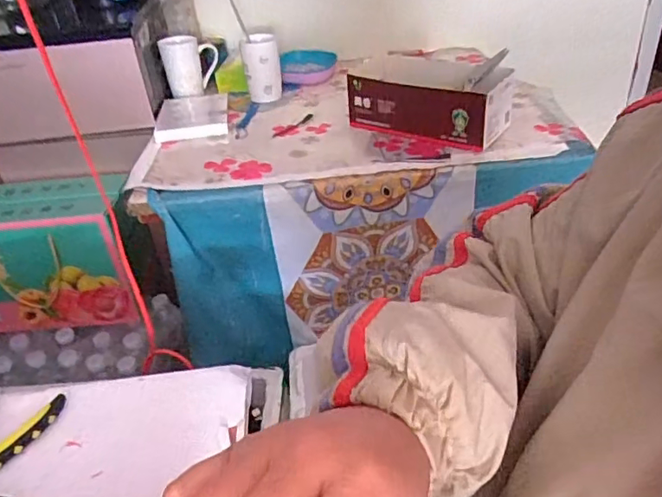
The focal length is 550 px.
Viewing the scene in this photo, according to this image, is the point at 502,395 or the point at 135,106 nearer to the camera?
the point at 502,395

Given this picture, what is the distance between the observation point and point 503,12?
1.210 meters

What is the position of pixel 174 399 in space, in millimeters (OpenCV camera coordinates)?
(-146, 141, 519)

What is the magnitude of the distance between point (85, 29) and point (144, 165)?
0.339 m

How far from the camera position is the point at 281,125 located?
98.4cm

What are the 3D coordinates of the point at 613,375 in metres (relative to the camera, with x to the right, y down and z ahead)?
(0.122, 0.055, 0.233)

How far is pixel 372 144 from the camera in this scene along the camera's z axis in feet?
2.901

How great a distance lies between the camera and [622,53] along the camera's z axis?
150.9 cm

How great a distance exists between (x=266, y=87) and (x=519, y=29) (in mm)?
649

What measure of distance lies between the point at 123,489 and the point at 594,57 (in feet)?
5.052

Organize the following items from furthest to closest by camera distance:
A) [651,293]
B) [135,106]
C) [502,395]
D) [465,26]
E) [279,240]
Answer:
[465,26] > [135,106] > [279,240] > [502,395] > [651,293]

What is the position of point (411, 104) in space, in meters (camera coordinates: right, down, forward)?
(0.126, -0.225, 0.843)

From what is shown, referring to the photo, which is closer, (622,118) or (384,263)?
(622,118)

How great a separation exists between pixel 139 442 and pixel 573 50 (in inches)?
55.65

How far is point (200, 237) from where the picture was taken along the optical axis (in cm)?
83.8

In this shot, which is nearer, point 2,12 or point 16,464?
point 16,464

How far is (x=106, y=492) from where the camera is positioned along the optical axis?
454mm

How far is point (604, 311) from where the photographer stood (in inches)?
10.18

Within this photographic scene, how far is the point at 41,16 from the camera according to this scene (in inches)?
40.31

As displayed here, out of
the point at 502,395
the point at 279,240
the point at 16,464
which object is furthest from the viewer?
the point at 279,240

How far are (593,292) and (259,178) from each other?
0.624 meters

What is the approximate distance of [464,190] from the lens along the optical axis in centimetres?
81.9

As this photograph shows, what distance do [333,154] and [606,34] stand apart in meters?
1.021
